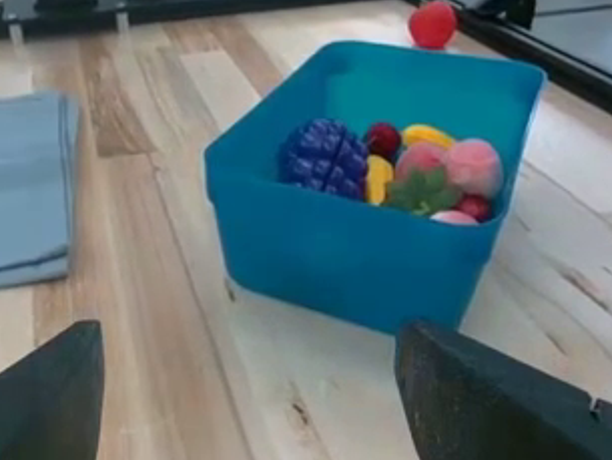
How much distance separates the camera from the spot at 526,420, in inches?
around 3.0 inches
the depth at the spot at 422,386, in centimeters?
around 10.0 centimeters
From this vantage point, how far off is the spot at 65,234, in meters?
around 0.338 meters
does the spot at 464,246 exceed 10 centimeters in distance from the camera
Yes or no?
yes
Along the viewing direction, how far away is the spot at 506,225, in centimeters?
around 37.9 centimeters
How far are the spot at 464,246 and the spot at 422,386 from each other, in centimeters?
around 16.5 centimeters
